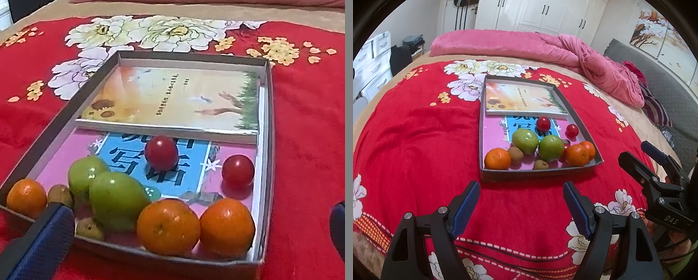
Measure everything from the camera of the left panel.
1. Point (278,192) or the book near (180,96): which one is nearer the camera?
Point (278,192).
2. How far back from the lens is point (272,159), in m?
0.249 meters.
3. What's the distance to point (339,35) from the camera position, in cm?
47.2 centimeters.
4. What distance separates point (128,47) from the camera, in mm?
504 millimeters.
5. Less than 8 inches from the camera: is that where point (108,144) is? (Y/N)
N.
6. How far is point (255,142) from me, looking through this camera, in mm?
307 millimeters.
